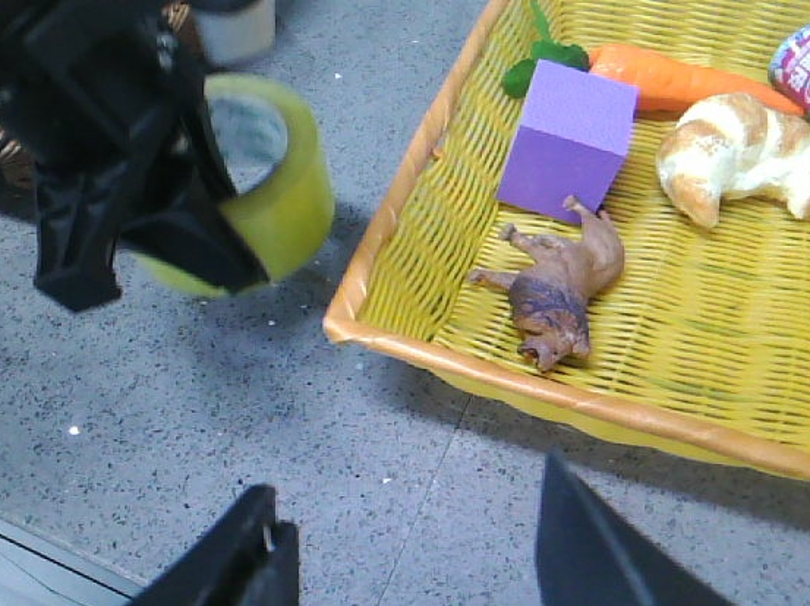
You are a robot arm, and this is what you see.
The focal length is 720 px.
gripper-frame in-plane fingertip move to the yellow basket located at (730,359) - Right: 166 mm, down: 73 mm
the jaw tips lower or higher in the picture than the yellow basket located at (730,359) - Lower
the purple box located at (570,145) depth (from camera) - 388 mm
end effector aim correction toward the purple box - Right: 87 mm, up: 29 mm
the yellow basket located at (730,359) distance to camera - 375 mm
